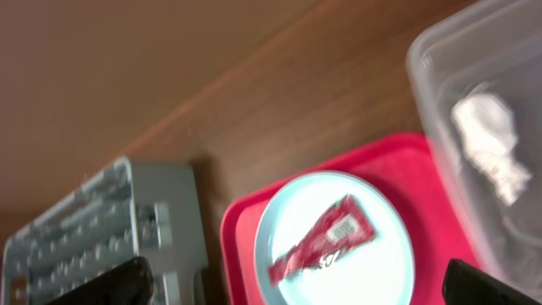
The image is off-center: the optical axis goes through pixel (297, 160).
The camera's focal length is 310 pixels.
Q1. Report the vector from the camera to the red sachet wrapper as three numbers in centimeters, with axes x right, y down, z forward.
A1. (4.8, 7.3, 31.9)

